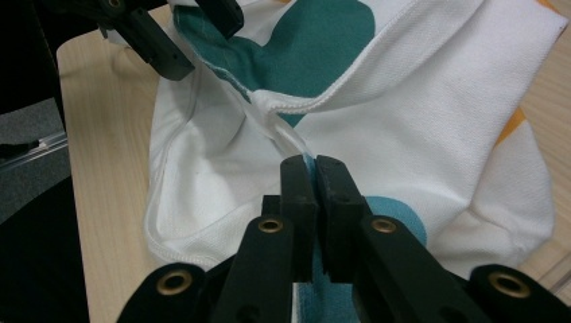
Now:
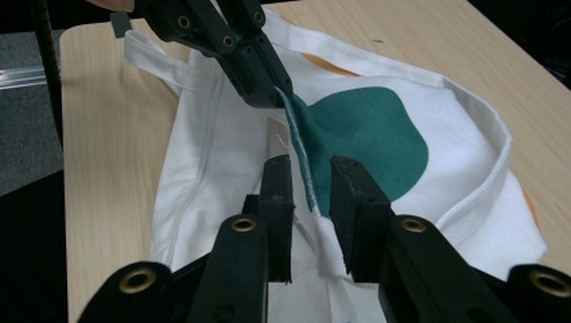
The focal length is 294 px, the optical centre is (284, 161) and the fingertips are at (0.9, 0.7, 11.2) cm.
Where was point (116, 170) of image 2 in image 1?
[116, 137]
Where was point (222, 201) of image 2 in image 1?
[209, 137]
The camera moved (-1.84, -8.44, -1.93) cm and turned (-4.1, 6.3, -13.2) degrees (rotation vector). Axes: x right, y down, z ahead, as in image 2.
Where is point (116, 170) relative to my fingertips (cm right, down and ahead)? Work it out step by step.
Match in image 1: (116, 137)
Lens distortion: small
Without the rotation = (116, 137) rotated by (4.1, -6.3, 13.2) degrees = (81, 68)
Parallax in y = 68 - 170 = -102 px
Pixels from centre = 68 - 161 = -93 px
Depth = (focal length × move down - pixels from centre × move ahead) / parallax = (294 × (-8.44) - (-93) × (-1.93)) / (-102) = (-2481.36 - 179.49) / (-102) = -2660.85 / (-102) = 26.1 cm
Right of the camera ≈ -15.1 cm
Down from the camera ≈ 0.8 cm
From the fingertips = (right, down, depth) - fingertips = (-15.1, 0.8, 26.1) - (0.9, 0.7, 11.2) = (-16.0, 0.1, 14.9) cm
Between the fingers? no
